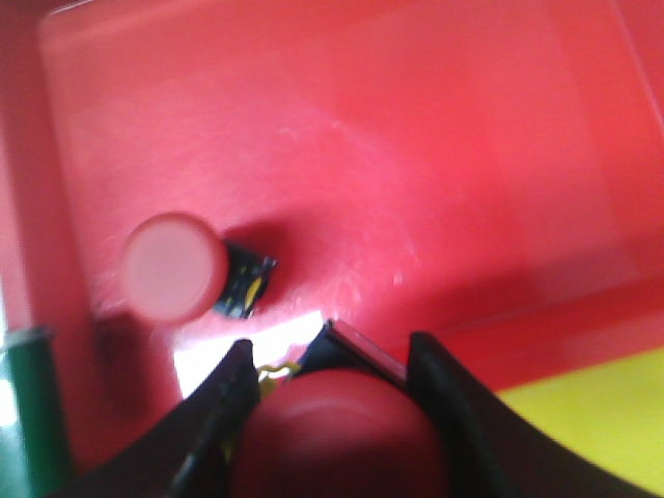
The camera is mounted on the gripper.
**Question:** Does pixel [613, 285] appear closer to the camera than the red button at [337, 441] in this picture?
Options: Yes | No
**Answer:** No

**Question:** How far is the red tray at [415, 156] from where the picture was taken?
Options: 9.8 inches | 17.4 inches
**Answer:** 9.8 inches

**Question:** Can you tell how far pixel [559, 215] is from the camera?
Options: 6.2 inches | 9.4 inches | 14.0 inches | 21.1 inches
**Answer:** 9.4 inches

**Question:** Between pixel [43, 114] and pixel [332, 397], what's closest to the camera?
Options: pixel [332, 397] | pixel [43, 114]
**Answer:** pixel [332, 397]

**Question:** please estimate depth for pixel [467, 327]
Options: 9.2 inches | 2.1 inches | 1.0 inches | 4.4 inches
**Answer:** 9.2 inches

